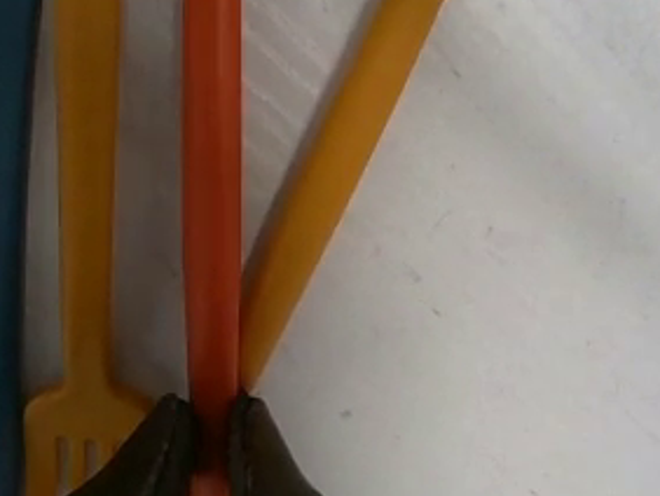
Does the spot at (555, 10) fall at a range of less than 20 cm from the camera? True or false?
True

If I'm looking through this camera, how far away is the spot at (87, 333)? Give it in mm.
~140 mm

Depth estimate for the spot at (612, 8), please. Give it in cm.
~13.1 cm

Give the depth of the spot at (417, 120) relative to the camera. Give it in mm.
~134 mm

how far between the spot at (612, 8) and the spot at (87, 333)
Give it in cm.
~8.9 cm

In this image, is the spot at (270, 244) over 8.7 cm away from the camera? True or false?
True

